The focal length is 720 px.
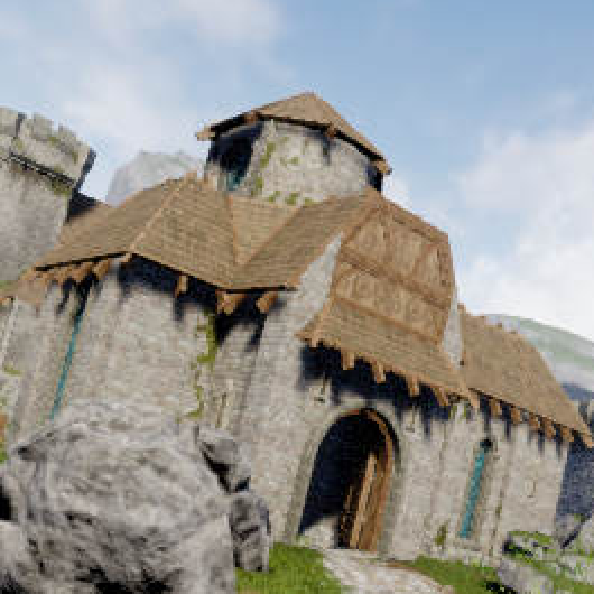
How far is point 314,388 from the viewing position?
17.6 metres

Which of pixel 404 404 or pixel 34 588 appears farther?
pixel 404 404

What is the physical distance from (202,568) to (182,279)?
337 inches

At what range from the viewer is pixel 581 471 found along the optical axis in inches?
2269

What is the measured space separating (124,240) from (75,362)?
358 centimetres

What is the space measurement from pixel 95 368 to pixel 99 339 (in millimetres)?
749

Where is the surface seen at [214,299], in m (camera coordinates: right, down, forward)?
(-2.31, 0.13, 19.41)

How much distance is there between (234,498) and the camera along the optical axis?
13652 mm

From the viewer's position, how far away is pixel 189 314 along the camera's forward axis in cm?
1889

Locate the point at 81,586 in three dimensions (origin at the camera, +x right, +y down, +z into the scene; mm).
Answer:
(-3742, 5013, 11625)

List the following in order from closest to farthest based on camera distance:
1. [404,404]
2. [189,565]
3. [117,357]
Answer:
[189,565]
[117,357]
[404,404]

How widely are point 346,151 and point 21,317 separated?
39.1 m

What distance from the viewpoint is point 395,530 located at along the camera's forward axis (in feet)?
63.7

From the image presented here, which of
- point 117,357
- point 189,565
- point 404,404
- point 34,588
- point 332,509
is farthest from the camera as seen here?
point 332,509

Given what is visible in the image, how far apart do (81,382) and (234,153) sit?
987cm

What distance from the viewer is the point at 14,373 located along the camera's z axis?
176 ft

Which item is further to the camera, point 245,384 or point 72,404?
point 245,384

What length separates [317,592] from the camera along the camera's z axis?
46.3ft

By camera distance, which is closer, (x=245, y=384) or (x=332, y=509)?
(x=245, y=384)

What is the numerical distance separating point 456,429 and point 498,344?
516cm

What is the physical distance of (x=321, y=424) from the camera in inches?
689

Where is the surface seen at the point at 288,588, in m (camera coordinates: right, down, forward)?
(-0.20, 6.00, 14.13)

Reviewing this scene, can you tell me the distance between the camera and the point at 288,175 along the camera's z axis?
72.9 ft
